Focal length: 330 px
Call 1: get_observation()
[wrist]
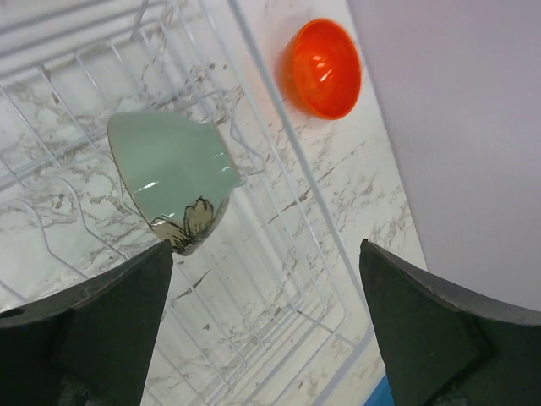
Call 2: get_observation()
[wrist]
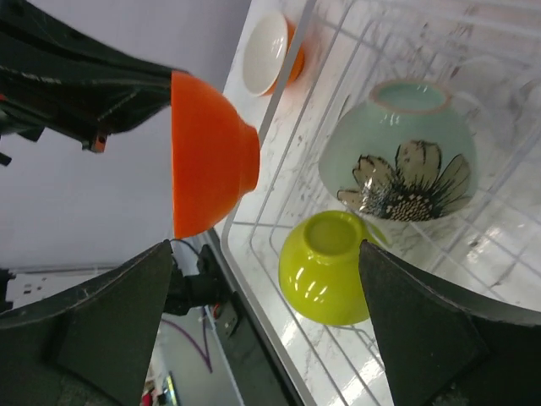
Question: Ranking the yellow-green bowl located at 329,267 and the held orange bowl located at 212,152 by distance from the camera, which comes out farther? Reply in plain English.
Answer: It's the yellow-green bowl.

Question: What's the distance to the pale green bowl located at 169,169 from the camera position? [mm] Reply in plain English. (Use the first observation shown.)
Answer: That's 217 millimetres.

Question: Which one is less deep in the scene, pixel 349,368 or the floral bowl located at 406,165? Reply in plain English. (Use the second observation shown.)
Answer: That's the floral bowl located at 406,165.

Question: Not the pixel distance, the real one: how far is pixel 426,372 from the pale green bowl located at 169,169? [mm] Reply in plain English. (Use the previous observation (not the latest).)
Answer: Approximately 182 millimetres.

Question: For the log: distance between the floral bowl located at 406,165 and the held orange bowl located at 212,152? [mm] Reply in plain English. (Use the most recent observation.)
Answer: Somewhere around 122 millimetres.

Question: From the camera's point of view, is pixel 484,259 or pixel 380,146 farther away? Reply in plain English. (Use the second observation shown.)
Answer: Pixel 484,259 is further away.

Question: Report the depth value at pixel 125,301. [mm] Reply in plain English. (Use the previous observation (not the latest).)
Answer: It's about 100 millimetres away.

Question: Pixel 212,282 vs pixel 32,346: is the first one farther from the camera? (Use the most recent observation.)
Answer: yes

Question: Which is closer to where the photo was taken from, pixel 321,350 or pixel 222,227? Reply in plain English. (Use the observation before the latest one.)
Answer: It looks like pixel 222,227 is nearer.

